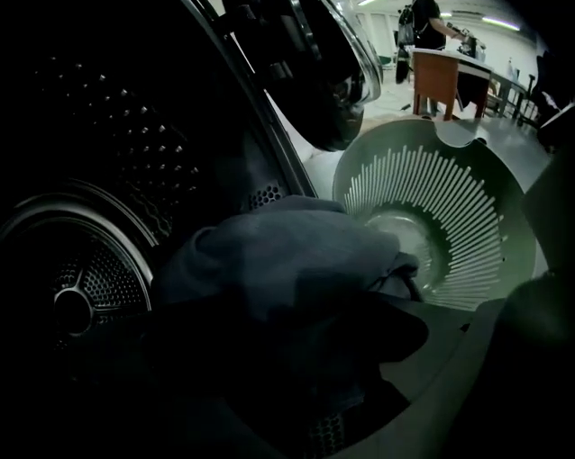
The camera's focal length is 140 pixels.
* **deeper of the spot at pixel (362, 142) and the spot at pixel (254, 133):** The spot at pixel (362, 142).
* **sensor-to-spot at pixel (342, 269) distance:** 9.4cm.
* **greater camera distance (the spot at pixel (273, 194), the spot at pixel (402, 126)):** The spot at pixel (402, 126).
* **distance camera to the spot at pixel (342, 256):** 9.7cm.
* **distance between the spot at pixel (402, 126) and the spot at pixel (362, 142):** 10.3cm.
